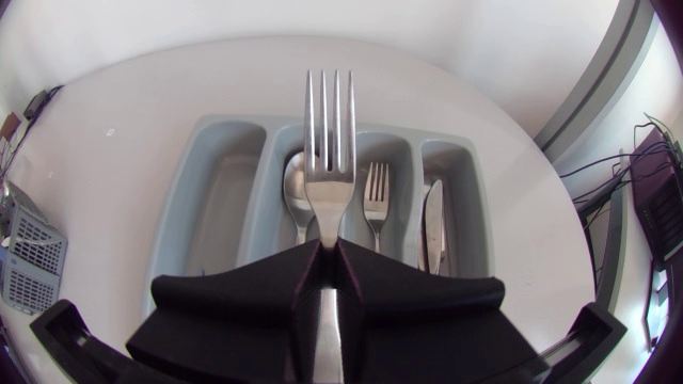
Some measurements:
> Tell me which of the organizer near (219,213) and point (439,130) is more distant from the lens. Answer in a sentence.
It's point (439,130).
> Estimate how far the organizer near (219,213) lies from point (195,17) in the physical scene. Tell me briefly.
About 0.452 metres, straight-line.
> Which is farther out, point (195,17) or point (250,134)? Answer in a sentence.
The more distant is point (195,17).
